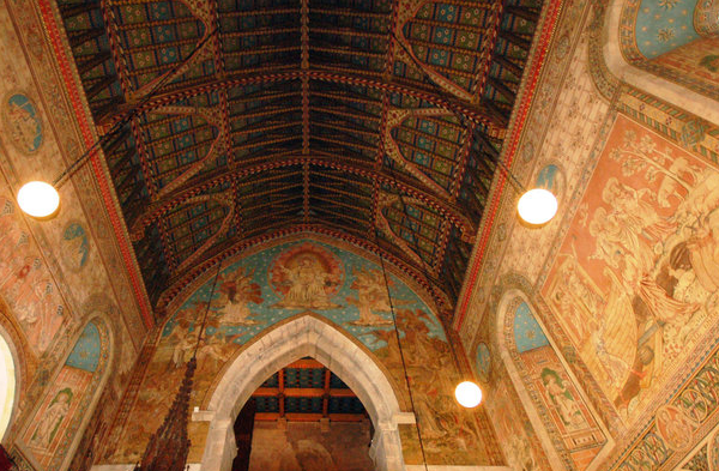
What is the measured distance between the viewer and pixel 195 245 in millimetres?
13539

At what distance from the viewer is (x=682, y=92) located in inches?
238

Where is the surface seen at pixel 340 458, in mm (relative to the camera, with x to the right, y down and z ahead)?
(-771, 8709, 18314)

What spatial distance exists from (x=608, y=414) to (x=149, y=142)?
1015cm

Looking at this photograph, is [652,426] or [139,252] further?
[139,252]

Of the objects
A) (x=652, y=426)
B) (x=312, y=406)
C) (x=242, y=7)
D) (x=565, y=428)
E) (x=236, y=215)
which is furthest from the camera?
(x=312, y=406)

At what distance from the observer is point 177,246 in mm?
13001

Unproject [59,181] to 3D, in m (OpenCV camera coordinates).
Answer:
(-5.32, -0.95, 7.97)

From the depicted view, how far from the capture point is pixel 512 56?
9.24m

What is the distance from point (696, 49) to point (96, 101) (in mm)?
9962

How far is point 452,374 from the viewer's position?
1218cm

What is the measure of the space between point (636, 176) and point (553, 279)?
2.51 m

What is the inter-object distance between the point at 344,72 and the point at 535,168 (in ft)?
16.6

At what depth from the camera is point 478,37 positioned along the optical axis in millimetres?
9507

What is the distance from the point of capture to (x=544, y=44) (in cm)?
839

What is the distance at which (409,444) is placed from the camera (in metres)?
10.5

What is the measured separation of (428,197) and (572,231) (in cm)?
437

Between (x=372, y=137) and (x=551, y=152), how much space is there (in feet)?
17.2

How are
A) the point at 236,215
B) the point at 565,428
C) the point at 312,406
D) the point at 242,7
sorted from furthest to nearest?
1. the point at 312,406
2. the point at 236,215
3. the point at 242,7
4. the point at 565,428

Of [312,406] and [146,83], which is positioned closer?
[146,83]

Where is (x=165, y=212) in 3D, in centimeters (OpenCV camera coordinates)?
(-490, -57, 1158)

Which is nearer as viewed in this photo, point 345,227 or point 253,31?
point 253,31

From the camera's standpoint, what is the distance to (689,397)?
5.80 m
